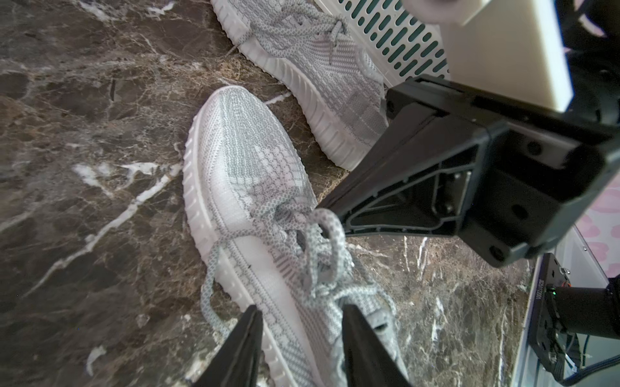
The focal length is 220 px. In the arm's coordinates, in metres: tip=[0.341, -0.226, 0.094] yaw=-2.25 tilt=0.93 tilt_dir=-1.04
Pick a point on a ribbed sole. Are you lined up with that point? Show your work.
Ribbed sole: at (341, 147)
Going straight down, the gripper lands at: (276, 308)
Gap right in the picture ≈ 0.064 m
Gap up in the picture ≈ 0.126 m
Picture right, in the arm's axes = (cos(yaw), sin(yaw)) = (cos(-2.25), sin(-2.25)) = (-0.628, -0.778)
Picture up, in the arm's axes = (-sin(yaw), cos(yaw)) = (0.778, -0.628)
Move = gap right * picture right + gap up * picture up = 0.064 * (-0.628, -0.778) + 0.126 * (0.778, -0.628) = (0.058, -0.129) m
Target = tip + move = (0.341, -0.226) + (0.058, -0.129) = (0.399, -0.355) m
Length of the move = sqrt(0.058^2 + (-0.129)^2) = 0.141 m
Lined up (within 0.02 m)? 0.141 >= 0.02, so no
